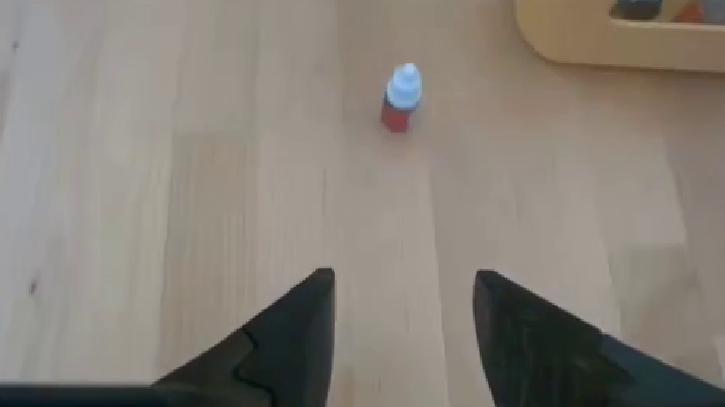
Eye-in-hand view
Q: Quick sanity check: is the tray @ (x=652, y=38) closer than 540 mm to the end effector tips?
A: yes
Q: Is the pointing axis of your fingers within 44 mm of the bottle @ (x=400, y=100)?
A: yes
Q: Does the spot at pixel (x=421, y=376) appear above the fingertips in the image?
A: No.
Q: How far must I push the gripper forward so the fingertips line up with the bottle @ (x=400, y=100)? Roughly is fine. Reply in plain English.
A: The forward distance from the fingertips along the gripper's pointing direction to the bottle @ (x=400, y=100) is 6 in.
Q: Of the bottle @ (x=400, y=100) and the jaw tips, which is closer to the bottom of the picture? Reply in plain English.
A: The jaw tips are nearer the bottom of the picture than the bottle @ (x=400, y=100).
